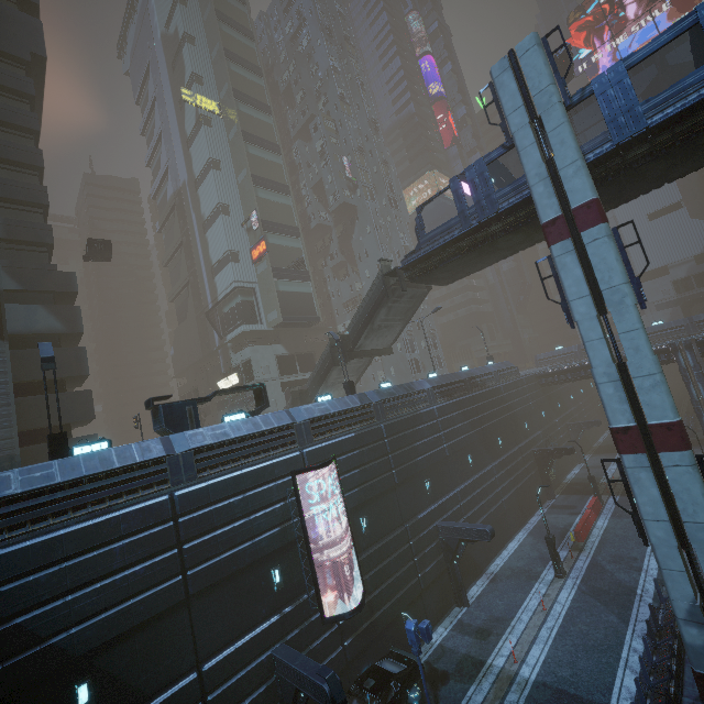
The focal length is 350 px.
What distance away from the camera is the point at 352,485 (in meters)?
18.8

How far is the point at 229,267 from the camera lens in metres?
40.5

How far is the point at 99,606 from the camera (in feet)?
35.8

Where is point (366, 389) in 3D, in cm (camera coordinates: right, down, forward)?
(230, 588, 5456)

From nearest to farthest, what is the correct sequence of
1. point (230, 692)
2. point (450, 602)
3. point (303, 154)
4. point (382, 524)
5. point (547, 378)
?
point (230, 692) < point (382, 524) < point (450, 602) < point (547, 378) < point (303, 154)

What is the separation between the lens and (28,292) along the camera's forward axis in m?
23.2

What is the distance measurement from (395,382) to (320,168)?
34.5m

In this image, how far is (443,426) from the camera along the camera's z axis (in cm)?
2591

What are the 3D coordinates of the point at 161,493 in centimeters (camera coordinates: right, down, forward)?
(-714, 529, 1317)

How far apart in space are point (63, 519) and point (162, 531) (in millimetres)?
2967

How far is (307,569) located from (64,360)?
68.2 feet

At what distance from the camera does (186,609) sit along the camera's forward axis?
12.6 metres

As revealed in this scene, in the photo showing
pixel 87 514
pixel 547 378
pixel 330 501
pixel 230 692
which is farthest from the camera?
pixel 547 378

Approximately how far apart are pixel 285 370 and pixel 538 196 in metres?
31.9

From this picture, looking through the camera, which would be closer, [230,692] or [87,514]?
[87,514]

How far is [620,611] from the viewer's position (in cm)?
1822

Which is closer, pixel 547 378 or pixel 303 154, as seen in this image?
pixel 547 378

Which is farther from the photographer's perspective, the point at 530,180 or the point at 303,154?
the point at 303,154

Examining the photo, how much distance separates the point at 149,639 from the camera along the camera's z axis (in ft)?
38.2

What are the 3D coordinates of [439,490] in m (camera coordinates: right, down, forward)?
(5.95, 9.39, 23.94)

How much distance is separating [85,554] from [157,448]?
3852 mm

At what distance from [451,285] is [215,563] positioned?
6940 centimetres

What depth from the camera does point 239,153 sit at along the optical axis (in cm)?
4297
